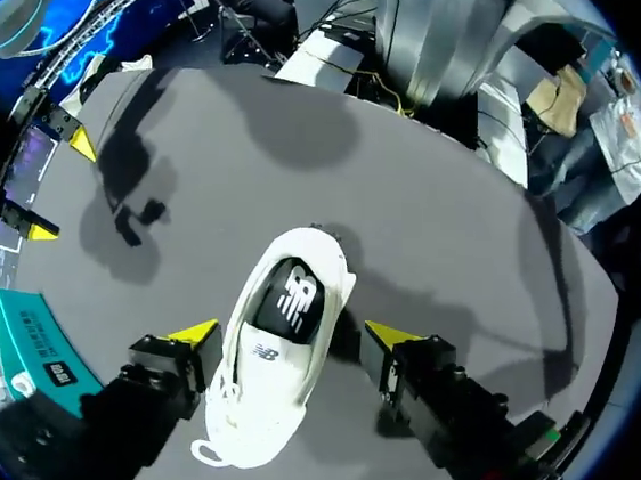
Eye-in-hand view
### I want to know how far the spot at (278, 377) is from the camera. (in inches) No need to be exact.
7 in

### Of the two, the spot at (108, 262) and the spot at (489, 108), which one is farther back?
The spot at (489, 108)

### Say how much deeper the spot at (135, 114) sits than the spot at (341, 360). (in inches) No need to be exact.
3 in

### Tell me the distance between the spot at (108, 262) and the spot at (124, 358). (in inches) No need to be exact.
6 in

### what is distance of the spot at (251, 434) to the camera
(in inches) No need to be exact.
7 in

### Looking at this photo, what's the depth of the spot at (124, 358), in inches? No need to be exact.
10 in

